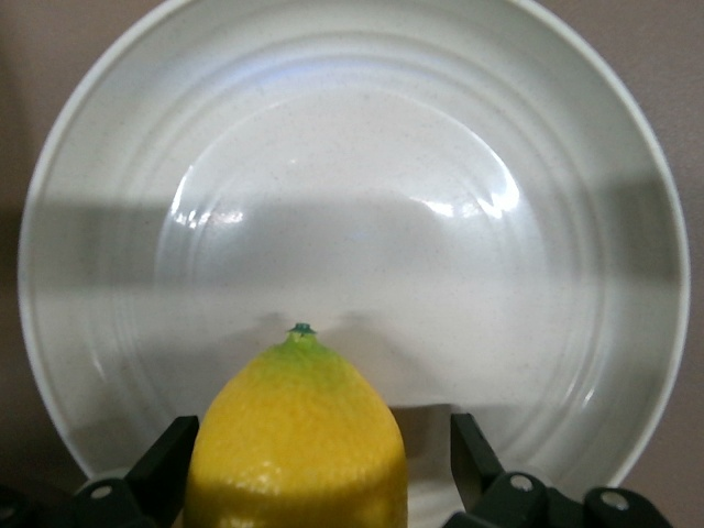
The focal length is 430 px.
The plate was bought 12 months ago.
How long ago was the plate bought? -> 12 months ago
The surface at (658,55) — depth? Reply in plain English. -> The camera is 13.3 cm from the surface at (658,55).
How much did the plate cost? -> Can't tell from the photo
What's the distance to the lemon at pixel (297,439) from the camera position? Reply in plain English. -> 9.9 cm.
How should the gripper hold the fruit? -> Gently, by its sides
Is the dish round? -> Yes, the dish is round.
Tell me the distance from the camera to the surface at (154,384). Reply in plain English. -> Somewhere near 14.8 cm.
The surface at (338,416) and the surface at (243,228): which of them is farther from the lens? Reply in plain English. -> The surface at (243,228), it's more distant.
